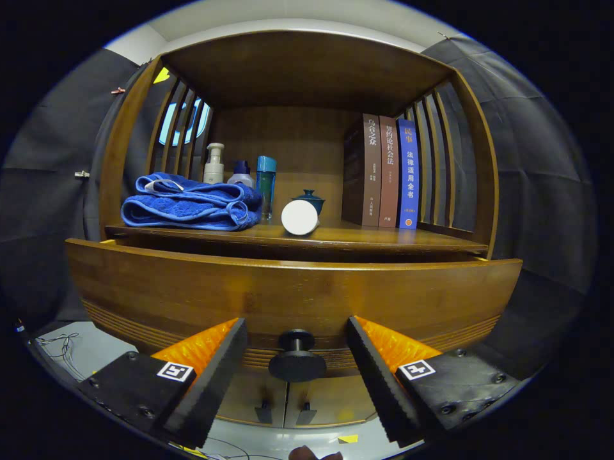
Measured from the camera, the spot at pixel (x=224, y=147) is 51.4 centimeters away.
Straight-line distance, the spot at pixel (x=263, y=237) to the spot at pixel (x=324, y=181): 38.8 centimeters.
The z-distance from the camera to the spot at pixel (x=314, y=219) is 21.2 centimeters.
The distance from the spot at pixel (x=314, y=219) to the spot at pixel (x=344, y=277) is 9.0 centimeters.
